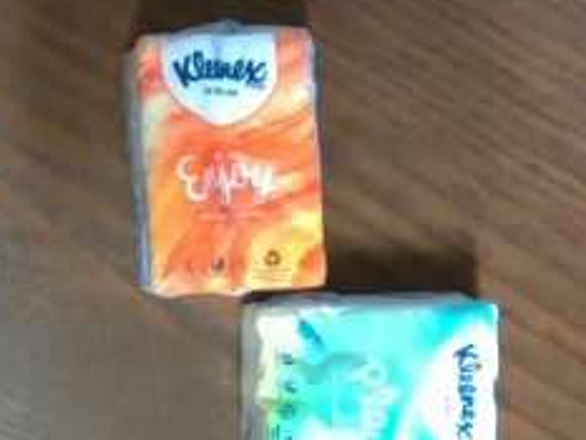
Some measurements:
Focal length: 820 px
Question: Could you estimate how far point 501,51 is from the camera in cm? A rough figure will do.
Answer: roughly 29 cm

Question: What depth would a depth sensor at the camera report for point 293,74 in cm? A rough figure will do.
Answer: roughly 24 cm

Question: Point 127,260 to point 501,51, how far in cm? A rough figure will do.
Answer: roughly 14 cm

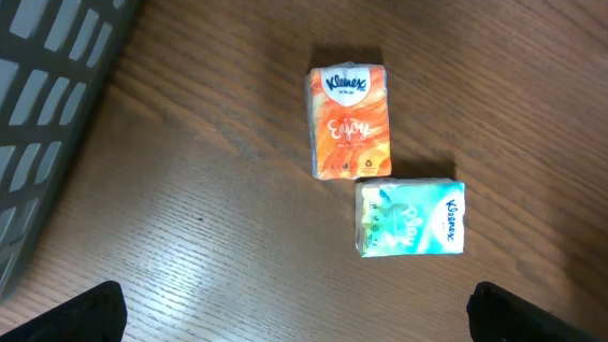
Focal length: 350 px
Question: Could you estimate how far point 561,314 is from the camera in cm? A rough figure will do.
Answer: roughly 29 cm

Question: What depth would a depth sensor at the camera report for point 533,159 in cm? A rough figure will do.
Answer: roughly 28 cm

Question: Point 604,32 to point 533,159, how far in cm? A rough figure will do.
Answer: roughly 11 cm

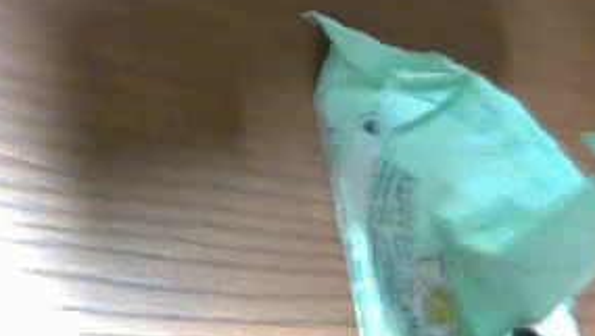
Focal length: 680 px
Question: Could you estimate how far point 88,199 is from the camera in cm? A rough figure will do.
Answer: roughly 13 cm

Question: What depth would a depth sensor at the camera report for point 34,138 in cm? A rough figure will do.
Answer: roughly 12 cm

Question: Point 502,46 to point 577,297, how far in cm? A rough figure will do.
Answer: roughly 7 cm

